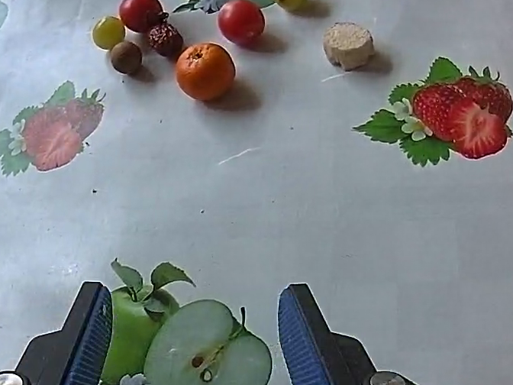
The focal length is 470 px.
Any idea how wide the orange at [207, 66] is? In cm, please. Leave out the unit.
3.4
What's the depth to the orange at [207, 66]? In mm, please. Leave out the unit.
265
